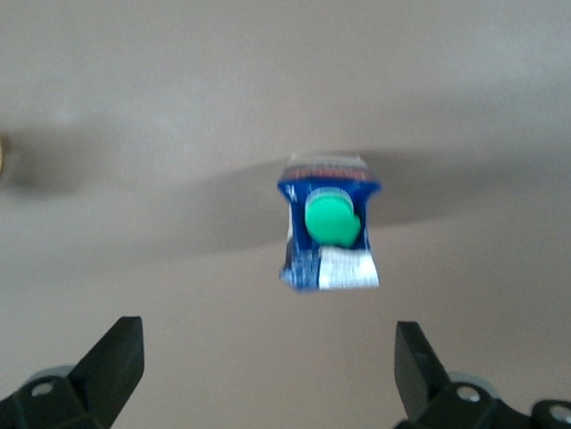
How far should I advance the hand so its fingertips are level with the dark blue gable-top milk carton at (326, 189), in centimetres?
12
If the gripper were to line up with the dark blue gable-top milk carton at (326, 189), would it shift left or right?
right
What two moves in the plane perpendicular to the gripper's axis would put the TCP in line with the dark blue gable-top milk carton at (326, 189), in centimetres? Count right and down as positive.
3, -5
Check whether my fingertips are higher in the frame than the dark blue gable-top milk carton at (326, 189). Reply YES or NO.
NO
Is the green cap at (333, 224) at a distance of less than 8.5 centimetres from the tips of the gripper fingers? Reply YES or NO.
NO
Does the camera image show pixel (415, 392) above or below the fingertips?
below
